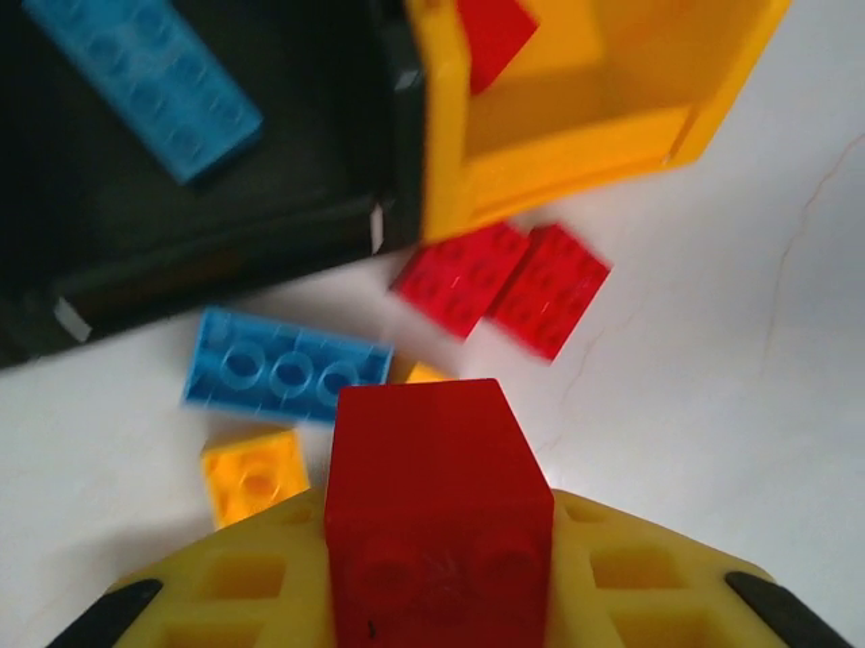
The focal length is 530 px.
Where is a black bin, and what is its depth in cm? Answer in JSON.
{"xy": [312, 95], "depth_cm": 19.2}
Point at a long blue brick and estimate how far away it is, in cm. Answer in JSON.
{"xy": [142, 81], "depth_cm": 15.8}
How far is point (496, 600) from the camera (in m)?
0.074
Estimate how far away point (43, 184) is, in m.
0.167
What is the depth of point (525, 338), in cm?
20.7
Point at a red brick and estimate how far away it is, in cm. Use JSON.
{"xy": [439, 513], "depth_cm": 7.0}
